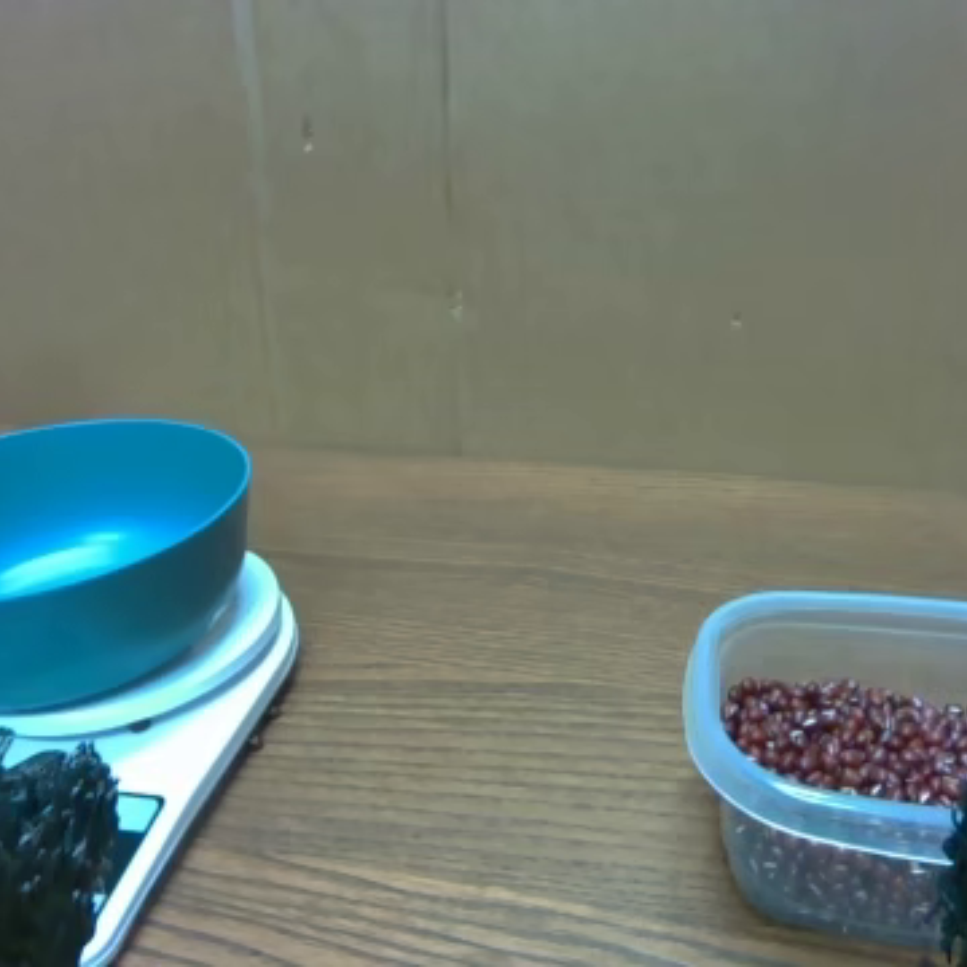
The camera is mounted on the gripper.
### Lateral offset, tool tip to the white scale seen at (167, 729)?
Left: 15.0 cm

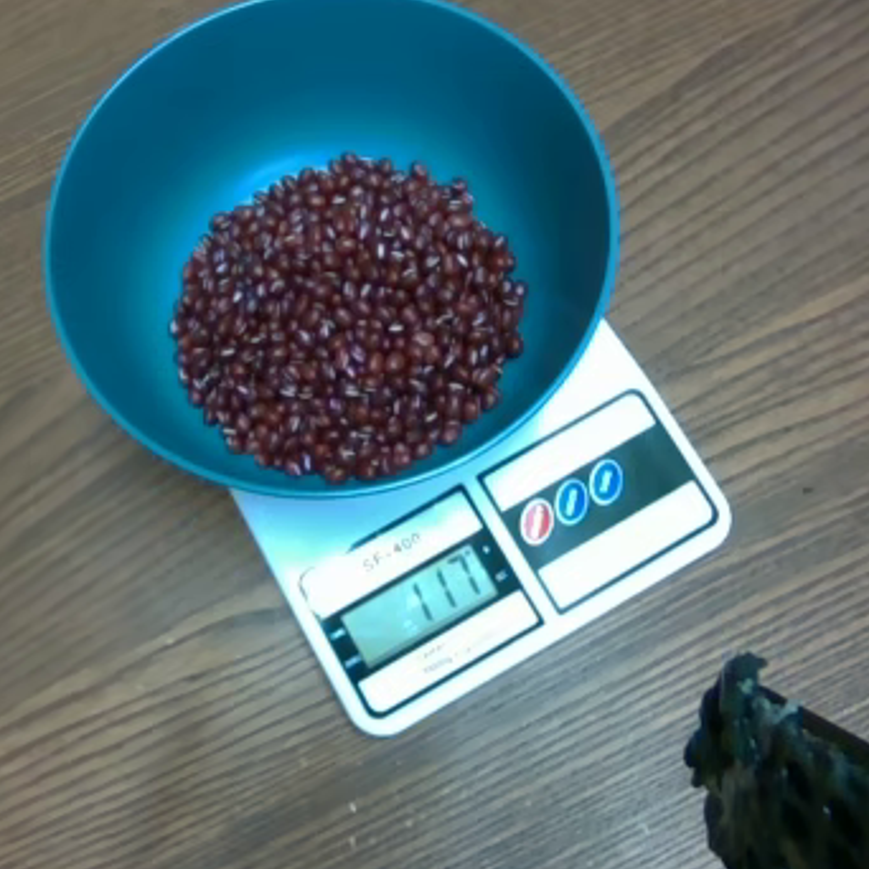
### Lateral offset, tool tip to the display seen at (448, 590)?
Right: 4.6 cm

